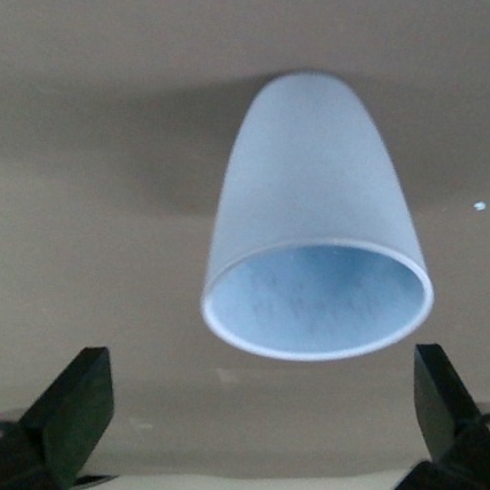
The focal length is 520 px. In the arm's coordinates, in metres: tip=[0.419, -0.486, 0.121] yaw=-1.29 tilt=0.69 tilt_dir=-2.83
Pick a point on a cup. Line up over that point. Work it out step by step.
Cup: pixel (313, 238)
Where the gripper would land: (268, 126)
Gap right in the picture ≈ 0.017 m
Gap up in the picture ≈ 0.037 m, ignoring height (the point only appears below the landing spot because of the viewpoint)
Picture right, in the arm's axes = (cos(yaw), sin(yaw)) = (cos(-1.29), sin(-1.29)) = (0.277, -0.961)
Picture up, in the arm's axes = (-sin(yaw), cos(yaw)) = (0.961, 0.277)
Move = gap right * picture right + gap up * picture up = 0.017 * (0.277, -0.961) + 0.037 * (0.961, 0.277) = (0.040, -0.006) m
Goal = tip + move = (0.419, -0.486) + (0.040, -0.006) = (0.459, -0.492) m
Distance to move = sqrt(0.040^2 + (-0.006)^2) = 0.040 m
Already lined up (within 0.02 m)? 0.040 >= 0.02, so no
